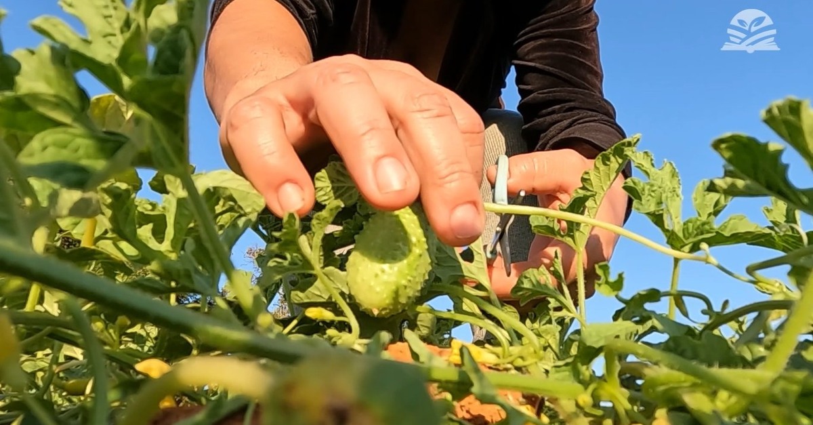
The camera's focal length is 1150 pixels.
Looking through the camera, the green fruit near (x=389, y=262) is about 0.46 meters away.
The green fruit near (x=389, y=262) is approximately 0.03 meters in width.
Of the two, the scissors near (x=503, y=217) and the plant stem near (x=591, y=223), the one nearest the camera is the plant stem.
